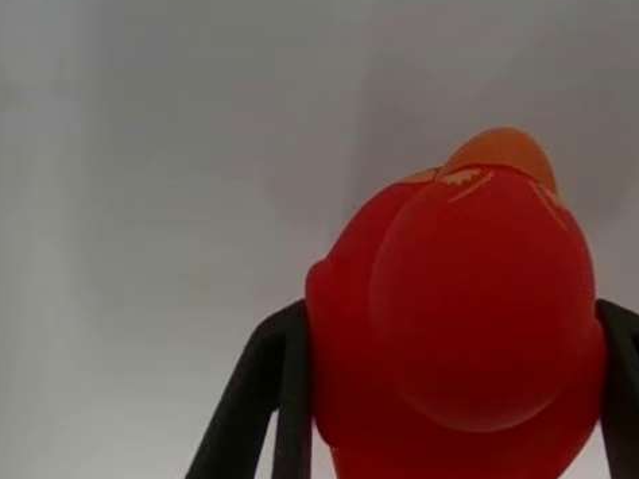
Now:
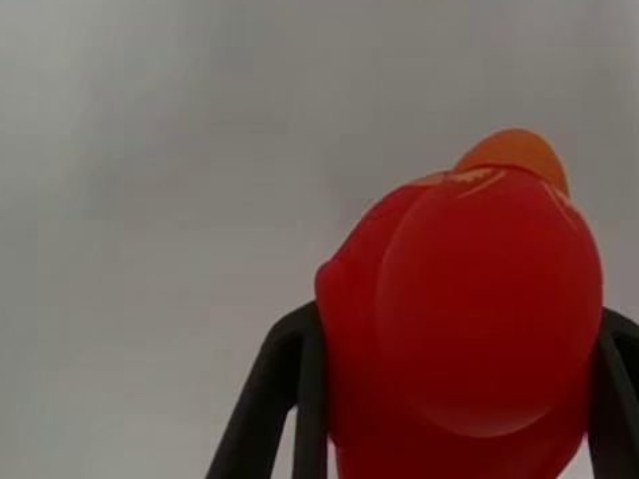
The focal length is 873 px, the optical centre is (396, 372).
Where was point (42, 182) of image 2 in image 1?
out of view
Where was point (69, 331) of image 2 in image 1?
out of view
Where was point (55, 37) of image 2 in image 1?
out of view
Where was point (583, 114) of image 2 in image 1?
out of view
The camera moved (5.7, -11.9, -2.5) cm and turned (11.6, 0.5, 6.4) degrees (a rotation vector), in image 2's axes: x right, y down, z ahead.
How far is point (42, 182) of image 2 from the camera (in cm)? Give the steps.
Match in image 1: out of view, so can't triangulate
Depth ≈ 16.7 cm
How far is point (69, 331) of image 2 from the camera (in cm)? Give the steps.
Match in image 1: out of view, so can't triangulate
Depth ≈ 16.6 cm
